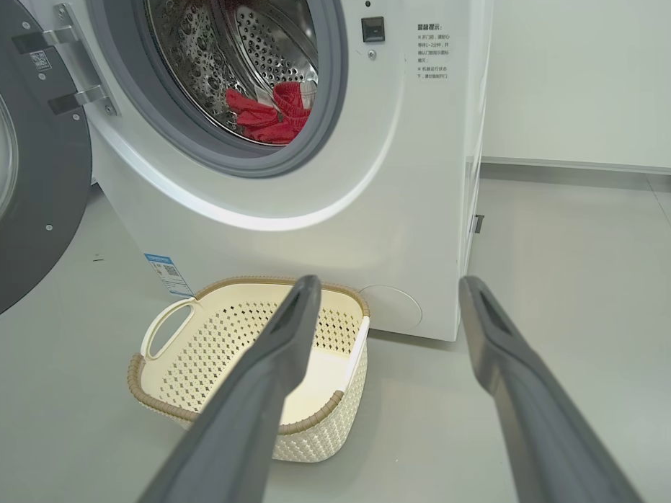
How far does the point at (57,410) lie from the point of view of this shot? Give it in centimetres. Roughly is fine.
~61 cm.
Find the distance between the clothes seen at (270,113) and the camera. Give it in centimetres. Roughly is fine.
~55 cm.
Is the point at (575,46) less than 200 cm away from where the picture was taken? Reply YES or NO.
YES.
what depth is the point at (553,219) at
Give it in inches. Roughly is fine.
~33 in.
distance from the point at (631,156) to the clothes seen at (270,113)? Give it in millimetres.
~873 mm.
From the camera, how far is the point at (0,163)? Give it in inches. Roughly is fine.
~17 in.
